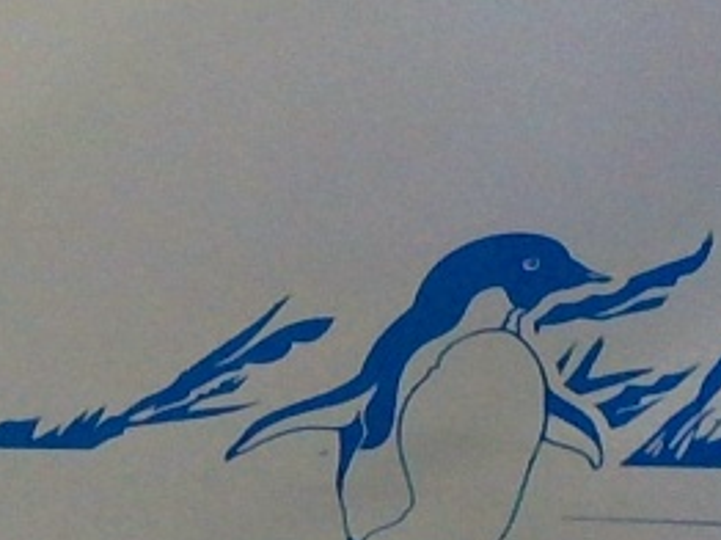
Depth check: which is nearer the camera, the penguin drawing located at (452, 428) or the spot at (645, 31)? The spot at (645, 31) sits closer.
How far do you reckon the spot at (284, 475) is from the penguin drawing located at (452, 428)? ~0.046 metres
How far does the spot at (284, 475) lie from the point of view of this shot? 0.289 metres from the camera.
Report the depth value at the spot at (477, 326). Approximately 0.273 metres.
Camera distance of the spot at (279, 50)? It's roughly 0.240 metres from the lens.
